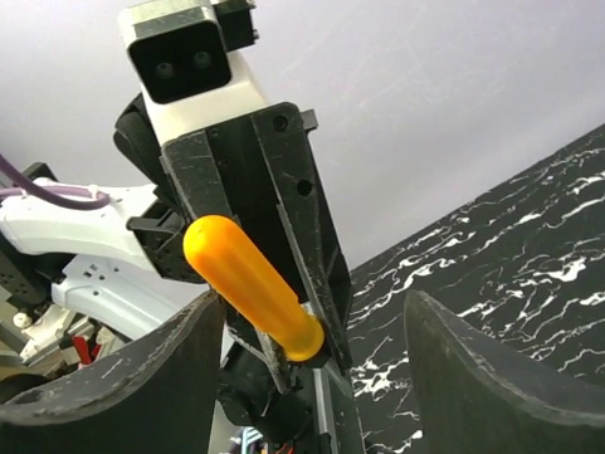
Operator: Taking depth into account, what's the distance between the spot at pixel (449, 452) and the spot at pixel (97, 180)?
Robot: roughly 78.2 cm
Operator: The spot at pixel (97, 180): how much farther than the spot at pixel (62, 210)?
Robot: roughly 36.0 cm
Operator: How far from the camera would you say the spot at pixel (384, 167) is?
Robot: roughly 77.9 cm
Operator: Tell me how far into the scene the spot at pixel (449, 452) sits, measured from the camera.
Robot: roughly 10.2 cm
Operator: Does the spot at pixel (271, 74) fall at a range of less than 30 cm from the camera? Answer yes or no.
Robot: no
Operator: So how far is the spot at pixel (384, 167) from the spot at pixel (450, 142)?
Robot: roughly 11.0 cm
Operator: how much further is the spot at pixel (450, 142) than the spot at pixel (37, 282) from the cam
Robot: roughly 26.0 cm
